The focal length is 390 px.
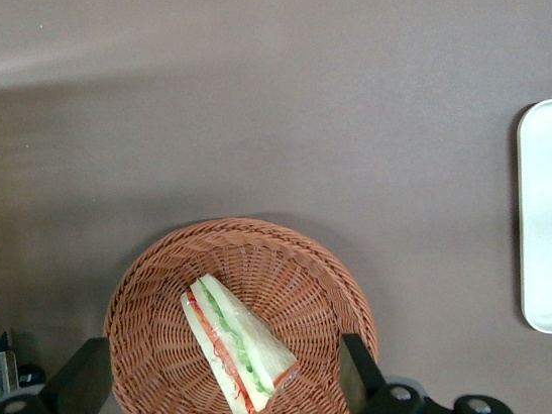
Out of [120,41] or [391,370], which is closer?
[120,41]

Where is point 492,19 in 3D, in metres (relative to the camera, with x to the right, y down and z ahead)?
(0.229, -0.198, 0.409)

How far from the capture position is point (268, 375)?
0.35 meters

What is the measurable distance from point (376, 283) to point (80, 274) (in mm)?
351

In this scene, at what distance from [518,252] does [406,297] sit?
0.450 feet

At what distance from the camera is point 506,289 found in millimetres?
452

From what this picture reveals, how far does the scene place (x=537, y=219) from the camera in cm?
43.6

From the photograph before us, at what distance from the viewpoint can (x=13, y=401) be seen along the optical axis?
0.10m

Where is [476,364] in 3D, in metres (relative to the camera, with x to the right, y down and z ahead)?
(0.243, 0.190, 0.466)

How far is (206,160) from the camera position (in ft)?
1.45

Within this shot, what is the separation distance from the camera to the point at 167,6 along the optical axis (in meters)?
0.42

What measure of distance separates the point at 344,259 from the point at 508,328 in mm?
214

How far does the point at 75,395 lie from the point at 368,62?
40.4 centimetres

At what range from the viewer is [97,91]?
0.43 metres

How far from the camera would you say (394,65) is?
420 mm

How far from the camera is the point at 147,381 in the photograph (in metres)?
0.45

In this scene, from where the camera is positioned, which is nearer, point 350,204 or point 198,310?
point 198,310

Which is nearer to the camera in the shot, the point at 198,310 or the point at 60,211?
the point at 198,310

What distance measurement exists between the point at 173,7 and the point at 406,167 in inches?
12.06

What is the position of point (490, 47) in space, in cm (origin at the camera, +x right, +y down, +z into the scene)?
(23.0, -17.0, 41.4)

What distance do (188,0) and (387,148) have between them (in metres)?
0.27
